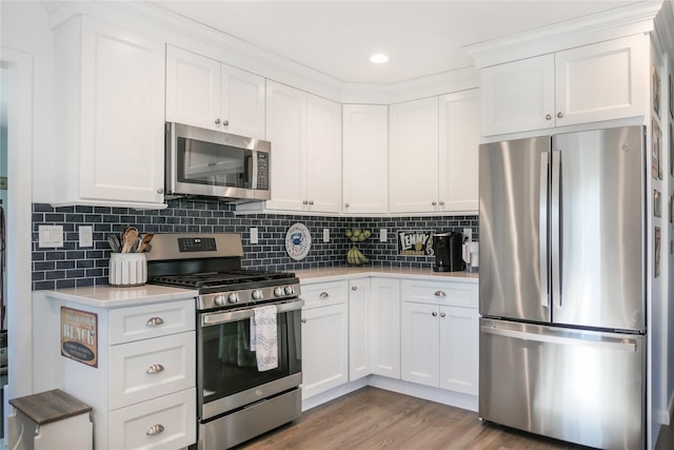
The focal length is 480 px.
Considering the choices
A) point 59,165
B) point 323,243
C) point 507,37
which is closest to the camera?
point 59,165

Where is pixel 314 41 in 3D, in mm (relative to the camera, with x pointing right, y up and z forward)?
(-144, 1169, 3078)

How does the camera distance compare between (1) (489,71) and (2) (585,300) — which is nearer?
(2) (585,300)

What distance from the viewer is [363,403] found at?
137 inches

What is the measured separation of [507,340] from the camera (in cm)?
295

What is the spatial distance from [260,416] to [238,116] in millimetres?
1863

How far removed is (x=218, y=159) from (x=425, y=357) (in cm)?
199

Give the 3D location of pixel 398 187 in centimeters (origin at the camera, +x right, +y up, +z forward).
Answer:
(51, 31, 397)

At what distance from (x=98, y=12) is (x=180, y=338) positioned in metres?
1.70

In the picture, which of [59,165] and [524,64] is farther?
[524,64]

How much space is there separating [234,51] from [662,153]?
2.84 m

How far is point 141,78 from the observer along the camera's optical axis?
104 inches

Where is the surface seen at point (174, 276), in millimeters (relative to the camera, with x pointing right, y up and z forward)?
(-977, -310, 2896)

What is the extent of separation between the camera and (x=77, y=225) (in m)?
2.65

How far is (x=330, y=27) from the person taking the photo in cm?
287

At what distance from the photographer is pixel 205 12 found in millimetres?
2670

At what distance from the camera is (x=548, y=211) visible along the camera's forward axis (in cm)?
277

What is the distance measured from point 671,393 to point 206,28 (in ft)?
12.7

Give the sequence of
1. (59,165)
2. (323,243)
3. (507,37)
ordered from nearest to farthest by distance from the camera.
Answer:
(59,165)
(507,37)
(323,243)

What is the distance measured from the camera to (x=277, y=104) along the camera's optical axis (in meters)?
3.44

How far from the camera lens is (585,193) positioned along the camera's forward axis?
267cm

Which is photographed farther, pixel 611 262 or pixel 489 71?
pixel 489 71

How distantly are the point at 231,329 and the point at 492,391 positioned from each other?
166 cm
